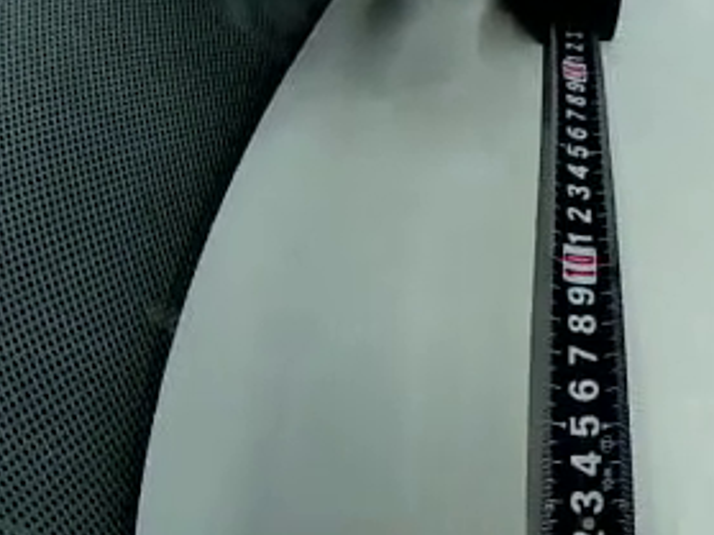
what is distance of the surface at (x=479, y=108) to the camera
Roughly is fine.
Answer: 220 millimetres.
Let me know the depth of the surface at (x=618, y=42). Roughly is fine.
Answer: 218 millimetres.
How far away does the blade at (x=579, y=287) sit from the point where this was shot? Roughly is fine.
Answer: 146 millimetres.
